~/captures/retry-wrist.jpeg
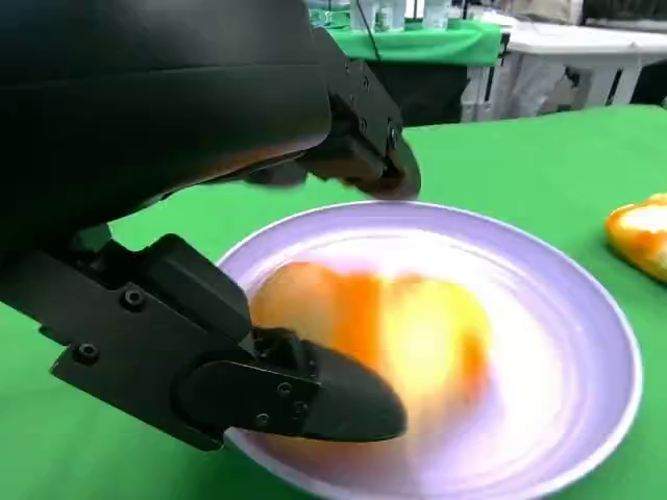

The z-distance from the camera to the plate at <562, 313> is 206 mm.
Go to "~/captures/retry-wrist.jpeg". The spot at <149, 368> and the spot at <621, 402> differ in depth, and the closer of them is the spot at <149, 368>.
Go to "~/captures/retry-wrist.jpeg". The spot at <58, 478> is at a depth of 150 mm.
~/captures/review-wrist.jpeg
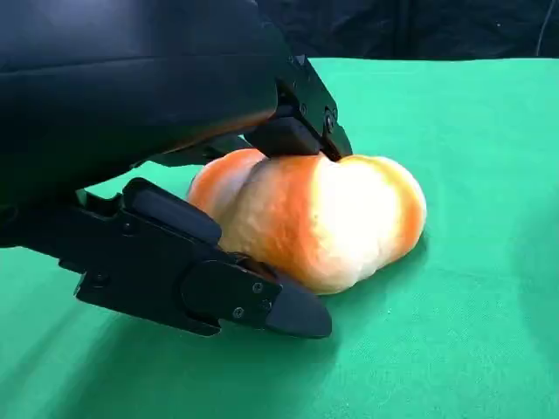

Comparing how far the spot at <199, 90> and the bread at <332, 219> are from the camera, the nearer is the spot at <199, 90>.
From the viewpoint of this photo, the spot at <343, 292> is 143 mm away.
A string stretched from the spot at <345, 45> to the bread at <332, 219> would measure 762 mm.
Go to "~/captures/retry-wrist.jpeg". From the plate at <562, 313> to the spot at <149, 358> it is 196 mm.
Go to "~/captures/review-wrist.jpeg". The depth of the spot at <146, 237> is 80 mm.
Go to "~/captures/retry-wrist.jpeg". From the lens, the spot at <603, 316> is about 188 mm away.
